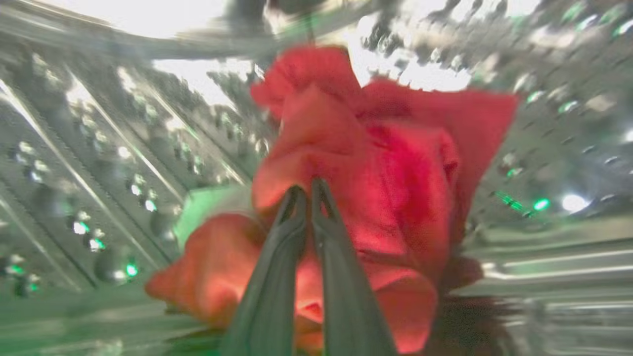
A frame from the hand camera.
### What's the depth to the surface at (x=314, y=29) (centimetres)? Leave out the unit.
24.1

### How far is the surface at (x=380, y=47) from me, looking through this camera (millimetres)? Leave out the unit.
224

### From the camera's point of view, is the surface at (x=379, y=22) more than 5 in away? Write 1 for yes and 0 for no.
1

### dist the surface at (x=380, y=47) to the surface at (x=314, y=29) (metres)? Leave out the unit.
0.069

